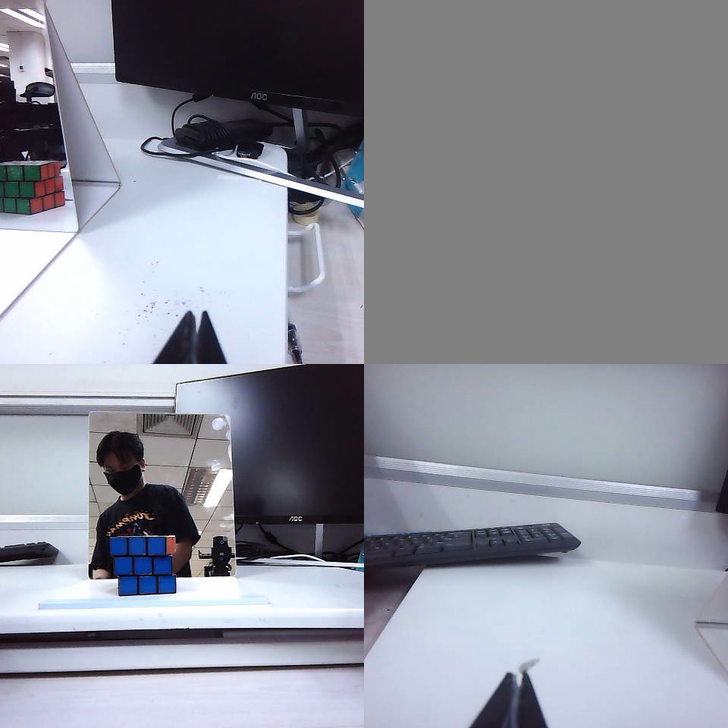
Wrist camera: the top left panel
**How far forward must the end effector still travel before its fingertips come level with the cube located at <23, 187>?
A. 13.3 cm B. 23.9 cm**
B

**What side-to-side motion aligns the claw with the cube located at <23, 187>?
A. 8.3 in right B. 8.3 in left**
B

